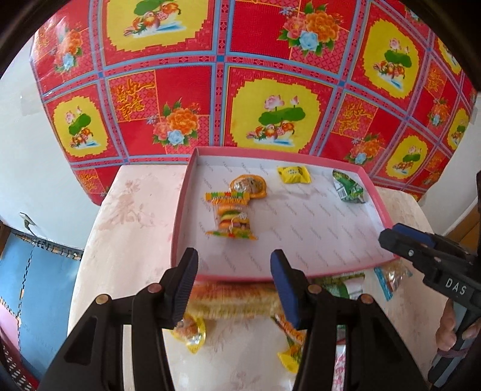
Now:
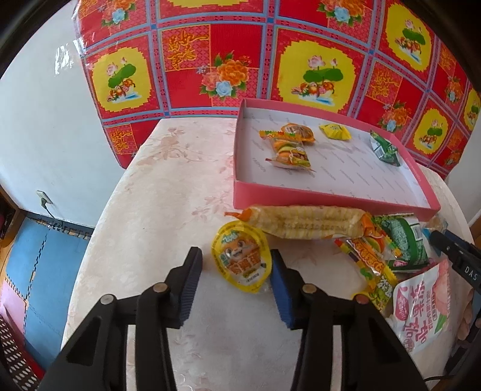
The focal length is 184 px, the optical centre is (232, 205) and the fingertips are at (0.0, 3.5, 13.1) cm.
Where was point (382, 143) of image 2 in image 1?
[345, 184]
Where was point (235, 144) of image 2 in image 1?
[177, 217]
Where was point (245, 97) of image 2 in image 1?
[198, 146]
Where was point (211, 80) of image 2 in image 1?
[162, 130]
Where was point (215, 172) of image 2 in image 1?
[164, 240]
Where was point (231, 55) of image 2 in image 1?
[179, 104]
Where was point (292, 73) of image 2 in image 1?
[246, 117]
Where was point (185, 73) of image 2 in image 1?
[136, 124]
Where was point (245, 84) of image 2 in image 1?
[197, 132]
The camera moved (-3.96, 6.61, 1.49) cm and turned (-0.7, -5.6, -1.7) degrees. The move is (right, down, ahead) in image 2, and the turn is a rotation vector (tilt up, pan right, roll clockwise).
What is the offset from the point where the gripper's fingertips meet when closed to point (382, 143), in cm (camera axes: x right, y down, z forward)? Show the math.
Match in image 1: (345, 184)
Lens distortion: too large to triangulate
Estimated depth ≈ 19.8 cm
Right of the camera ≈ 22.5 cm
Down from the camera ≈ -9.3 cm
From the fingertips = (right, down, depth) - fingertips = (22.5, -9.3, 19.8) - (0.0, 3.5, 13.1) = (22.5, -12.8, 6.7) cm
Between the fingers? no
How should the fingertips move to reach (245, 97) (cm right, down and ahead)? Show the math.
Match in image 1: (198, 146)
Lens distortion: too large to triangulate
Estimated depth ≈ 22.5 cm
Right of the camera ≈ 1.8 cm
Down from the camera ≈ -14.9 cm
From the fingertips = (right, down, depth) - fingertips = (1.8, -14.9, 22.5) - (0.0, 3.5, 13.1) = (1.8, -18.4, 9.4) cm
Between the fingers? no
